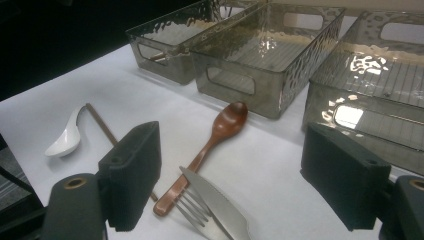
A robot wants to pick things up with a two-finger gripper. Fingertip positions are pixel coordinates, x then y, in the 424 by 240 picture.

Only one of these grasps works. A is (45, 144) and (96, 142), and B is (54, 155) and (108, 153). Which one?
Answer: A

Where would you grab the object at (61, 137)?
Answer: [[37, 150], [98, 135]]

